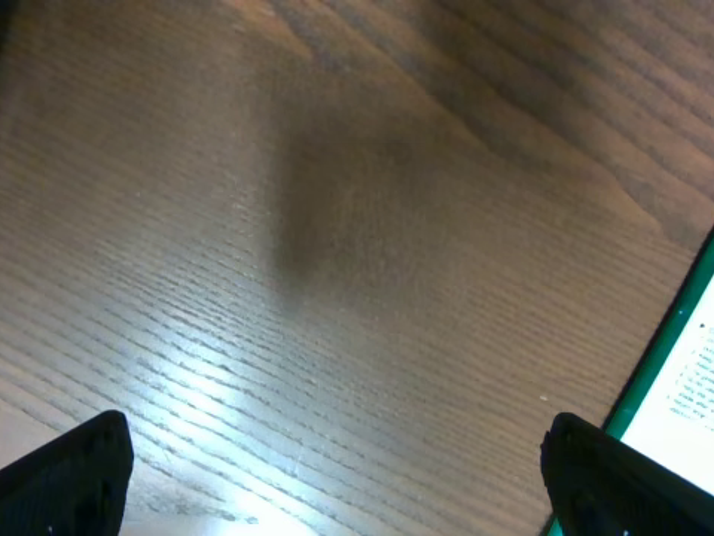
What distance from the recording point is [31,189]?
0.610ft

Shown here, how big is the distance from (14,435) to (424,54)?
0.231m

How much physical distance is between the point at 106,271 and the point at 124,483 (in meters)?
0.118

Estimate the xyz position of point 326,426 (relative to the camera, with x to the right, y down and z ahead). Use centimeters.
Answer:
(-1.3, 6.7, 20.3)

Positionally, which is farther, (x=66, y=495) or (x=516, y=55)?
(x=516, y=55)

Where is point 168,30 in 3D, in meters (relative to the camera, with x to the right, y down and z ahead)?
(-0.074, -0.093, 0.185)

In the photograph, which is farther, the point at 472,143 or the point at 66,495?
the point at 472,143

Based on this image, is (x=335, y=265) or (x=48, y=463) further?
(x=335, y=265)

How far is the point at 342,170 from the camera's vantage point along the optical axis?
0.637 ft

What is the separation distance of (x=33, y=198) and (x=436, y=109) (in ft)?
0.543

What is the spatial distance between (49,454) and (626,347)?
21.1 centimetres

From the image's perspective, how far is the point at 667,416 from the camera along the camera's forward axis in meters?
0.201

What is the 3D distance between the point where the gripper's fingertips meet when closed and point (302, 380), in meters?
0.107

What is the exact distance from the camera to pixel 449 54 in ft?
0.635

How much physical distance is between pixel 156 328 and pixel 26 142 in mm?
90

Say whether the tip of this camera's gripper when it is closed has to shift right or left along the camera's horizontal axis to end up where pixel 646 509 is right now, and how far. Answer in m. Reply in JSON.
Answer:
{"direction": "right", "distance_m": 0.045}

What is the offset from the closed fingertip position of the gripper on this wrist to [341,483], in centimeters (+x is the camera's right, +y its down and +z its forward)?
(-0.1, 5.8, 11.0)

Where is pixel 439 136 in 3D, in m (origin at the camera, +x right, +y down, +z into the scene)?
(0.033, -0.053, 0.196)

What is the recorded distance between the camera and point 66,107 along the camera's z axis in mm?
184

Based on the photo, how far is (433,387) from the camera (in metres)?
0.204

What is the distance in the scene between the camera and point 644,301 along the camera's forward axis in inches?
8.16

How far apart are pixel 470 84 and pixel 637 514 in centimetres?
16.6

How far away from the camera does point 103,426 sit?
86 mm

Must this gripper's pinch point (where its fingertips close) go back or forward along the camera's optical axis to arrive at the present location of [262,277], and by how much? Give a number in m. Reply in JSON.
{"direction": "forward", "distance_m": 0.101}

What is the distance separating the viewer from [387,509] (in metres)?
0.208
